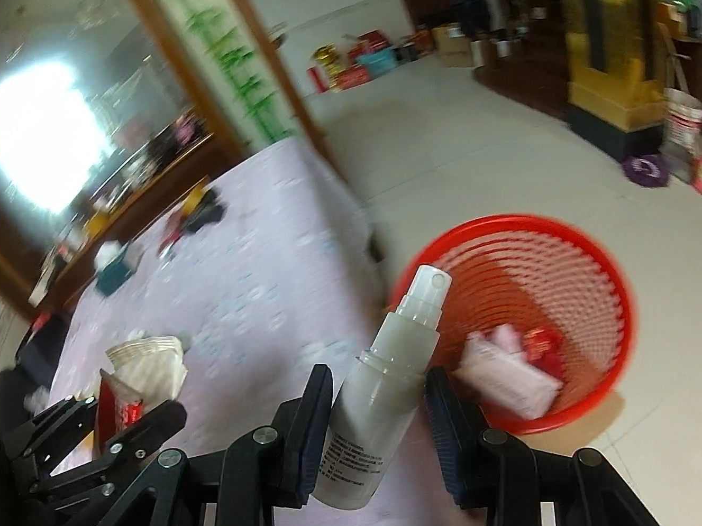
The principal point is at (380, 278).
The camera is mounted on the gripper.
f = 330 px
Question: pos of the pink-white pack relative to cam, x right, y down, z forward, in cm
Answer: (14.5, 10.4, 32.2)

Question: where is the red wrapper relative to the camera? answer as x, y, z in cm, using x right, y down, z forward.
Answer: (19.9, 6.2, 34.7)

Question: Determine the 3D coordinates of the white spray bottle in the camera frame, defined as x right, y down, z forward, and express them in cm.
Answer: (0.2, 3.3, 10.4)

